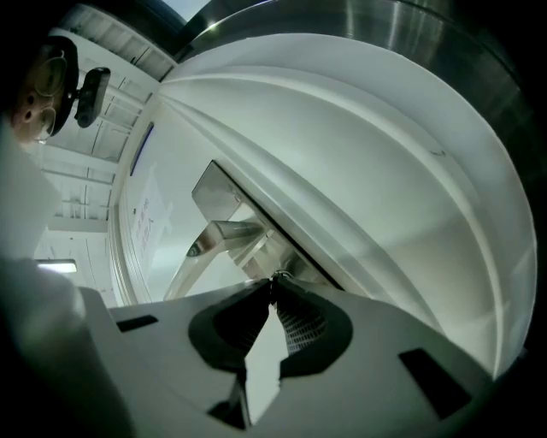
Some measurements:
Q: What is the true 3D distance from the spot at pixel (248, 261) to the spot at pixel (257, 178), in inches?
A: Approximately 3.7 inches.
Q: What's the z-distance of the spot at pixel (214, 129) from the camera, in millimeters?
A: Its depth is about 152 millimeters.
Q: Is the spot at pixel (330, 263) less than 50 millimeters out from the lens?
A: no
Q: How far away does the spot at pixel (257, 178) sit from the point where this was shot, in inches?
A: The spot at pixel (257, 178) sits about 4.8 inches away.
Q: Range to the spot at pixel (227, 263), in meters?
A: I'd say 0.166 meters.
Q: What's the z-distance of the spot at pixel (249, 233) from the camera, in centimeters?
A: That's 13.6 centimeters.
